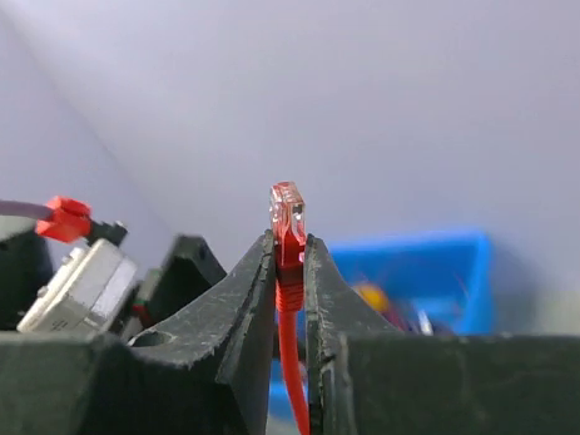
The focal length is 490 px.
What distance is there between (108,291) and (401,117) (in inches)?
21.23

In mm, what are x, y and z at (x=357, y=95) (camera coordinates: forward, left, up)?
(692, -97, 174)

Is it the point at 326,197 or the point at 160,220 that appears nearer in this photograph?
the point at 326,197

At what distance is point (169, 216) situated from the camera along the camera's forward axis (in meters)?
1.095

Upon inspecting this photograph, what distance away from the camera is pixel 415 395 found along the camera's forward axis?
3.2cm

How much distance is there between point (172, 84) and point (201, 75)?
7.0 cm

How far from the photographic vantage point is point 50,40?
2.961 feet

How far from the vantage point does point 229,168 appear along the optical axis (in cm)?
90.9

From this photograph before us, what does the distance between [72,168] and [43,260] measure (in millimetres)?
735

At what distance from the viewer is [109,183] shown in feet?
3.370

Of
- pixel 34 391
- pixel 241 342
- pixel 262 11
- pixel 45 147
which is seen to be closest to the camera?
pixel 34 391

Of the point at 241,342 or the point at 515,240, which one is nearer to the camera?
the point at 241,342

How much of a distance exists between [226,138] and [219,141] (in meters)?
0.017

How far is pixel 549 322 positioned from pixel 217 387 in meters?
0.739

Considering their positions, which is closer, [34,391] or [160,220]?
[34,391]

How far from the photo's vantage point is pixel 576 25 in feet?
1.675

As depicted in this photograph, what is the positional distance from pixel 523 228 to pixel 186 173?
0.618 m

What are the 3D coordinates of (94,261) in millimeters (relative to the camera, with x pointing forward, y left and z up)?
(234, 91, -20)

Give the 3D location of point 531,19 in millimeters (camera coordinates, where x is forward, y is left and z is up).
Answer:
(527, -271, 222)

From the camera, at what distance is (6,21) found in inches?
36.00

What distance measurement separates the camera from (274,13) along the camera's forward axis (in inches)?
26.23

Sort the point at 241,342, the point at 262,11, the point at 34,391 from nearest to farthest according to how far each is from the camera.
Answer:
the point at 34,391 → the point at 241,342 → the point at 262,11

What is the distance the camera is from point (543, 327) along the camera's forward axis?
691 mm
